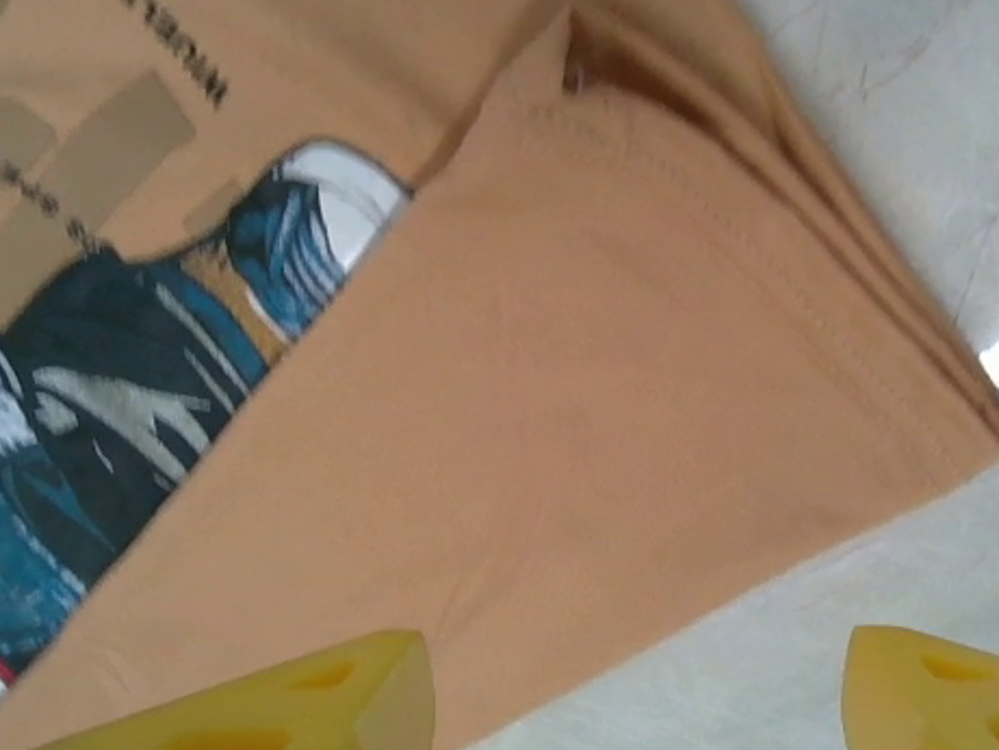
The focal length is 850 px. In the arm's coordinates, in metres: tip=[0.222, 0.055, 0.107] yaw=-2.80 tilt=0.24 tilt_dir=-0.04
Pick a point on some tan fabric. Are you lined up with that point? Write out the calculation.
Tan fabric: pixel (638, 365)
Going straight down, the gripper lands at: (734, 350)
Offset right in the picture ~ -0.022 m
Offset up in the picture ~ -0.005 m
Picture right, in the arm's axes = (cos(yaw), sin(yaw)) = (cos(-2.80), sin(-2.80)) = (-0.942, -0.335)
Picture up, in the arm's axes = (-sin(yaw), cos(yaw)) = (0.335, -0.942)
Move = offset right * picture right + offset up * picture up = -0.022 * (-0.942, -0.335) + (-0.005) * (0.335, -0.942) = (0.019, 0.012) m
Goal = tip + move = (0.222, 0.055) + (0.019, 0.012) = (0.241, 0.067) m
Distance to move = sqrt(0.019**2 + 0.012**2) = 0.022 m
Lined up (within 0.02 m)? 0.022 >= 0.02, so no
